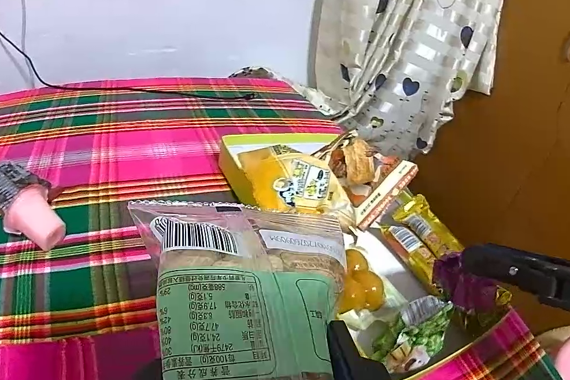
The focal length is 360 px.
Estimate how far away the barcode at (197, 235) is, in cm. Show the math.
Physical span ≈ 2.6 cm
Endpoints: (154, 232), (235, 238)
Apparent span = √((235 - 154)² + (238 - 232)²) = 81 px
Distance = focal length × physical span / apparent span = 360 × 2.6 / 81 = 11.6 cm
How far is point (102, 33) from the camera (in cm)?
59.9
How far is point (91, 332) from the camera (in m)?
0.20
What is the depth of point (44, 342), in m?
0.19
